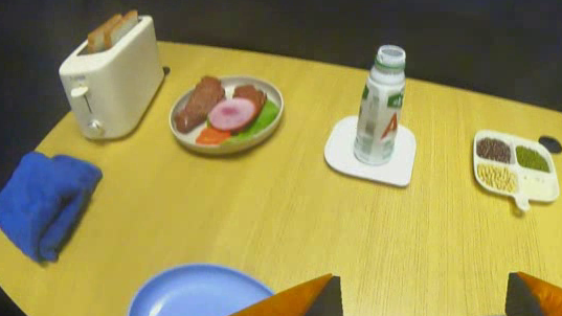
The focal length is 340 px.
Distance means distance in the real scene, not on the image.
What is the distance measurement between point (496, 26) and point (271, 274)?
607mm

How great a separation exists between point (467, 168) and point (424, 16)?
0.345 metres

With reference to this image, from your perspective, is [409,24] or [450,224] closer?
[450,224]

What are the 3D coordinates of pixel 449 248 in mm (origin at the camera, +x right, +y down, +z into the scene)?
(201, 134, 376)

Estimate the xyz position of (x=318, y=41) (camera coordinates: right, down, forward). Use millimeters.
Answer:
(65, -284, 701)

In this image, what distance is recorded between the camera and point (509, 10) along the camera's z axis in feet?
1.533

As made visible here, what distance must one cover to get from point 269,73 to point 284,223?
0.418m

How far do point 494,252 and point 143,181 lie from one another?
511 millimetres

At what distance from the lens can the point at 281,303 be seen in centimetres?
11.8

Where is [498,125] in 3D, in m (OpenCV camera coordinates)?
(0.413, -0.075, 0.561)

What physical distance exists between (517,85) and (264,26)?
22.71 inches

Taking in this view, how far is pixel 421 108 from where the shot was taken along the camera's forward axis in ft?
1.992

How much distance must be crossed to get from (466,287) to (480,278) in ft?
0.079

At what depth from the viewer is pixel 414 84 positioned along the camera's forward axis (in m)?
0.676

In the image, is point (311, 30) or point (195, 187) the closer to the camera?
point (195, 187)

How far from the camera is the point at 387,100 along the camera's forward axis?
418 millimetres

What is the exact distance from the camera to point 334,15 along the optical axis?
2.091ft

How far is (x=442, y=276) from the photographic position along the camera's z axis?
0.347 meters

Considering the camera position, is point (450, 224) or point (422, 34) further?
point (422, 34)

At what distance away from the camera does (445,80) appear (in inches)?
25.23

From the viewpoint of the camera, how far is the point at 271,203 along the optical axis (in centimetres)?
45.9
